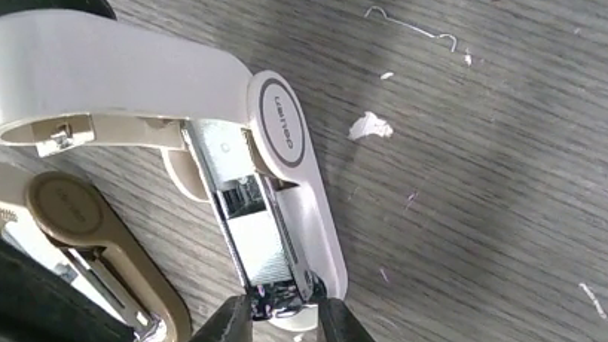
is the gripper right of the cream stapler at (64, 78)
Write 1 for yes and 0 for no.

1

